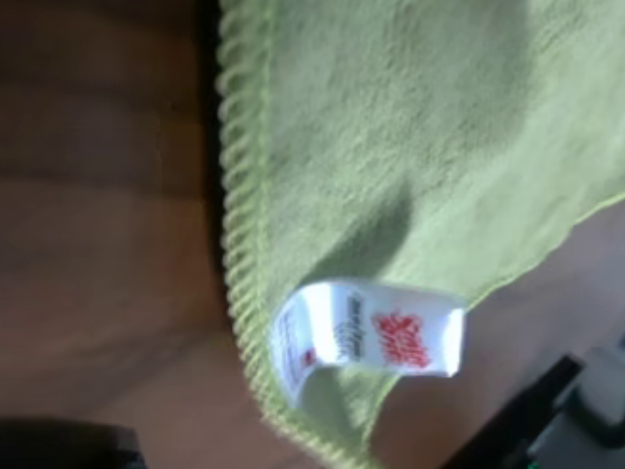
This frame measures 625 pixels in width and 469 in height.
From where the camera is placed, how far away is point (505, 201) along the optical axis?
0.523 feet

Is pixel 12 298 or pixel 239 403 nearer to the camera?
pixel 12 298

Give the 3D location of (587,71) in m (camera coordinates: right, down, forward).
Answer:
(0.071, -0.042, 0.152)

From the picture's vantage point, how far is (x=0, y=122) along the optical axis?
0.193 ft

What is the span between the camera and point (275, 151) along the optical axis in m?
0.082

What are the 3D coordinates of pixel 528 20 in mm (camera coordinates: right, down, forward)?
(41, -41, 114)

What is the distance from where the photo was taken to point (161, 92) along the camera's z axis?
0.069 metres

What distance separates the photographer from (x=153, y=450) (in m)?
0.107

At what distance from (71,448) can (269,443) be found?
0.058m

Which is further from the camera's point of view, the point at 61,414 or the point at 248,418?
the point at 248,418

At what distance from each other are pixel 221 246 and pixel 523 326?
0.790ft

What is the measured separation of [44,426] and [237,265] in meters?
0.031

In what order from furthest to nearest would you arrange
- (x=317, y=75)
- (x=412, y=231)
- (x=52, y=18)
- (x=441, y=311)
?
(x=412, y=231) → (x=441, y=311) → (x=317, y=75) → (x=52, y=18)

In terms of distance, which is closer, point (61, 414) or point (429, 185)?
point (61, 414)

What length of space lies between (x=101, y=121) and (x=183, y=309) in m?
0.034

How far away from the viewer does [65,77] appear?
0.061 metres

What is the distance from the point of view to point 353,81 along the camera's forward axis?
86 millimetres

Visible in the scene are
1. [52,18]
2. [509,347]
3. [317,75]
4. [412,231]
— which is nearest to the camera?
[52,18]

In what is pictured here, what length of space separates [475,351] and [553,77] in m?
0.140

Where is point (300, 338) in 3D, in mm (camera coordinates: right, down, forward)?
(-2, 17, 105)

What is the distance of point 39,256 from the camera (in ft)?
0.228

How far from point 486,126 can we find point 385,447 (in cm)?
14.0

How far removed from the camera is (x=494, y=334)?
0.253m
